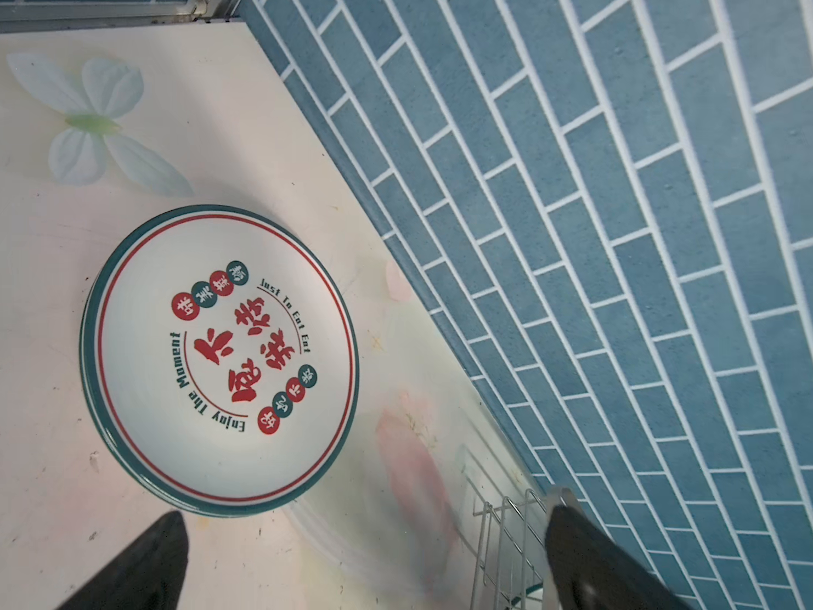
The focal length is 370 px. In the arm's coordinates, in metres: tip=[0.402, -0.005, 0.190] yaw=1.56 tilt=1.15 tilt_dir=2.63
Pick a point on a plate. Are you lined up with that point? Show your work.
Plate: pixel (221, 350)
Going straight down, the gripper lands at: (120, 519)
Gap right in the image ≈ 0.035 m
Gap up in the image ≈ 0.097 m
Image right, in the arm's axes = (cos(yaw), sin(yaw)) = (cos(1.56), sin(1.56)) = (0.011, 1.000)
Image up, in the arm's axes = (-sin(yaw), cos(yaw)) = (-1.000, 0.011)
Move = gap right × image right + gap up × image up = 0.035 × (0.011, 1.000) + 0.097 × (-1.000, 0.011) = (-0.097, 0.036) m
New position = tip + move = (0.402, -0.005) + (-0.097, 0.036) = (0.305, 0.031) m
Length of the move = √((-0.097)² + 0.036²) = 0.103 m
Lined up (within 0.02 m)? 0.103 ≥ 0.02, so no
